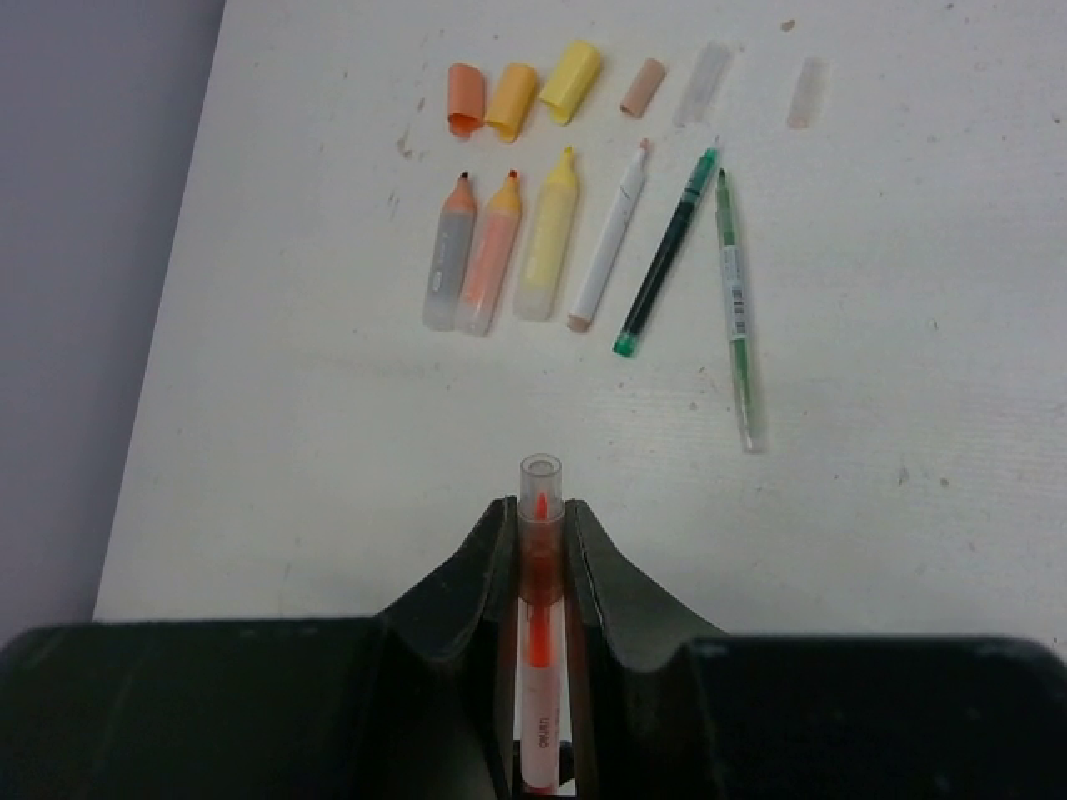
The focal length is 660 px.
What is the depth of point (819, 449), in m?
0.29
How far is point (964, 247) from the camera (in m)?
0.27
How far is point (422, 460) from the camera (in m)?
0.41
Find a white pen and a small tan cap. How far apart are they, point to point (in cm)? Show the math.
White pen: pixel (579, 317), depth ≈ 35.7 cm
Small tan cap: pixel (651, 75), depth ≈ 36.1 cm
Gap in the image plane ≈ 14.1 cm
Depth gap = 36.1 - 35.7 = 0.4 cm
Total distance = sqrt(gap in the image plane^2 + depth gap^2) = sqrt(14.1^2 + 0.4^2) = 14.1 cm
